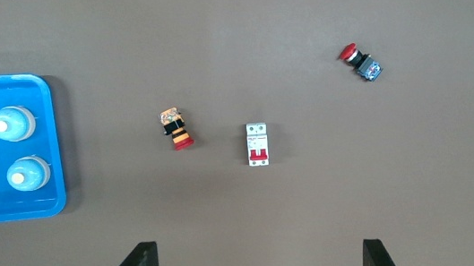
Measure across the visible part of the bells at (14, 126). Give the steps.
Actual size ≈ 6.0 cm
Opposite edges: (14, 107), (14, 141)
Apparent size = 141 - 107 = 34 px
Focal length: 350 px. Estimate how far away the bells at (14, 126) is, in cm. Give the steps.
Depth = focal length × actual size / apparent size = 350 × 6.0 / 34 = 61.8 cm
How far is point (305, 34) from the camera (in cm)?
66.8
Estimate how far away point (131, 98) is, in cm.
65.3
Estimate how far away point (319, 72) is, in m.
0.679
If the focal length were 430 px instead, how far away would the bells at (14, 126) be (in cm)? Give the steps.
Depth = focal length × actual size / apparent size = 430 × 6.0 / 34 = 75.9 cm
